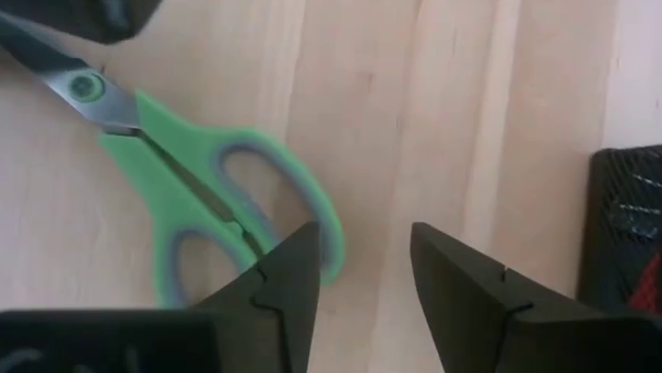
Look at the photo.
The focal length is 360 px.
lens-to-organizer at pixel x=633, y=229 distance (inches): 5
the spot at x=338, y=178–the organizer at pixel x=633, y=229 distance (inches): 5
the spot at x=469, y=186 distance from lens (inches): 6
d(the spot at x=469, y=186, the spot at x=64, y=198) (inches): 6
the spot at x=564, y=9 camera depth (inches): 6
